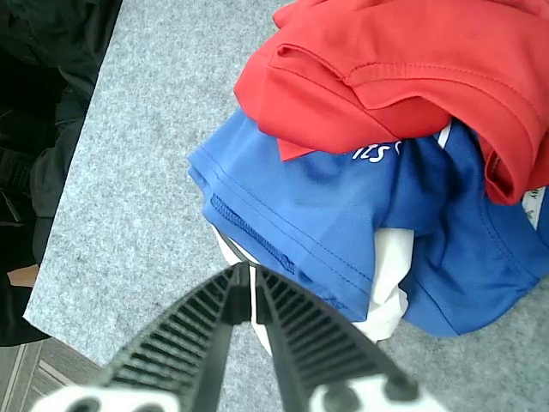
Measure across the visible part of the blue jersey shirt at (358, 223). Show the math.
Physical size ≈ 21.8 cm
Endpoints: (205, 216), (540, 232)
Size in pixels = √((540 − 205)² + (232 − 216)²) = 335 px
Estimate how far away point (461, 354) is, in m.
0.250
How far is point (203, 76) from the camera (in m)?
0.360
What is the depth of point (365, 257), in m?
0.195
